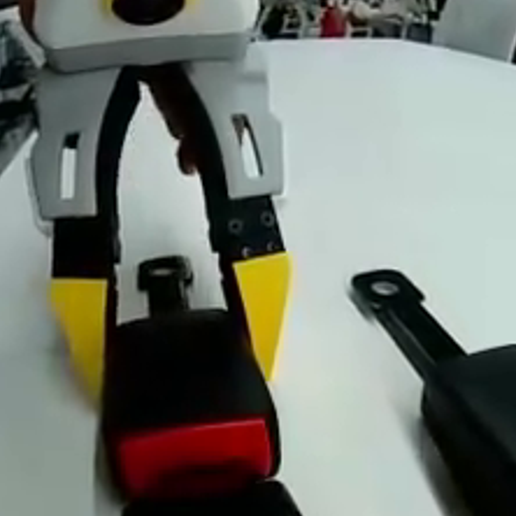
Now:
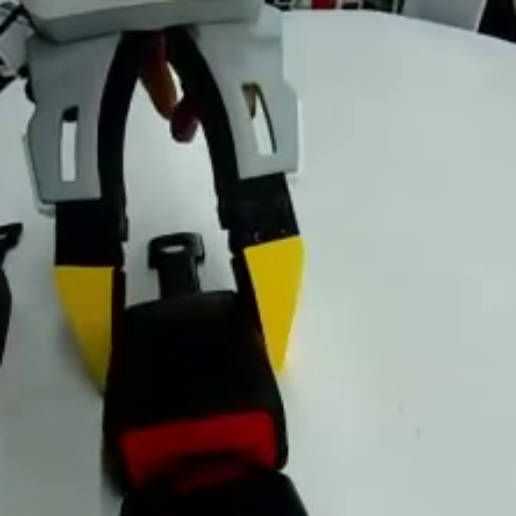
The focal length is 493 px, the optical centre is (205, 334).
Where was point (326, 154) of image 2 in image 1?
[480, 198]
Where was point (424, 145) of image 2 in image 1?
out of view
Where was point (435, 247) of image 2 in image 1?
out of view
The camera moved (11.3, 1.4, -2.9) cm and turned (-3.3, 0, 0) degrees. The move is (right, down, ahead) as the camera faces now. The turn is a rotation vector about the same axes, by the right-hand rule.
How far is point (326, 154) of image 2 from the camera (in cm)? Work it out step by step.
Same point in image 1: (480, 198)
Lens distortion: too large to triangulate
Depth by eye ≈ 33.4 cm
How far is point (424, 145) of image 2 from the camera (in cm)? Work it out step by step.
Same point in image 1: out of view, so can't triangulate
Depth by eye ≈ 34.2 cm
